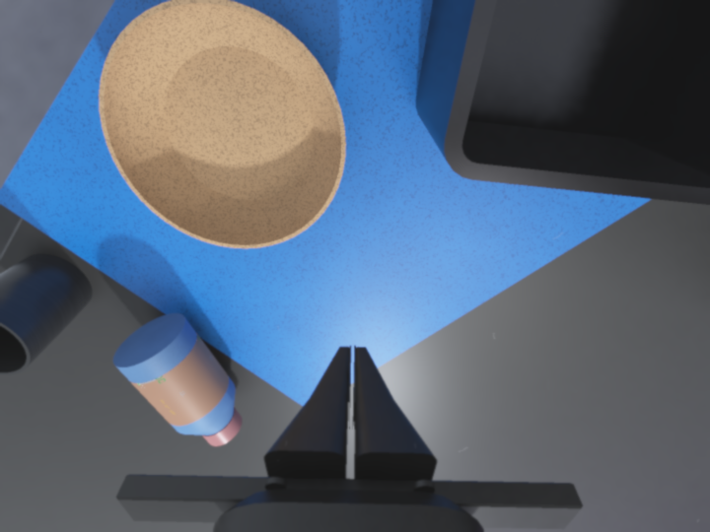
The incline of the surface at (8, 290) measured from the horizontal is 90°.
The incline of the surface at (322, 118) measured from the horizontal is 47°.
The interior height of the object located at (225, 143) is 25 mm.
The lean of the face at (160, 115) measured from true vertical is 51°.
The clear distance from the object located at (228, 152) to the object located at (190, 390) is 78 mm.
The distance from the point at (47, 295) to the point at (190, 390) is 104 mm.
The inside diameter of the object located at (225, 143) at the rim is 109 mm.
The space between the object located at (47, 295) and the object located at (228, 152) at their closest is 100 mm.
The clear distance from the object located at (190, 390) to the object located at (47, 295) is 34 mm.
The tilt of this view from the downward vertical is 32°.
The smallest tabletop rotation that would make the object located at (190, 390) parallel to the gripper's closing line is 70°.
